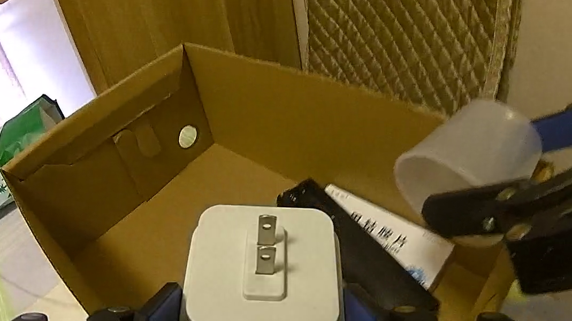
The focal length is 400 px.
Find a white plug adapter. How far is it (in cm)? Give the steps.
Pixel: (262, 281)
Edge pixels: (184, 281), (341, 288)
Size in pixels = √((341 − 184)² + (288 − 281)²) = 157 px
True size ≈ 5.5 cm
Distance = focal length × true size / size in pixels = 400 × 5.5 / 157 = 14.0 cm
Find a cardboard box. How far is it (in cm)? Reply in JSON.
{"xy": [111, 196], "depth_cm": 36.6}
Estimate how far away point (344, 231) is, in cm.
29.1
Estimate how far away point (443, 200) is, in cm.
14.3
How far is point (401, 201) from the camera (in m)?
0.293
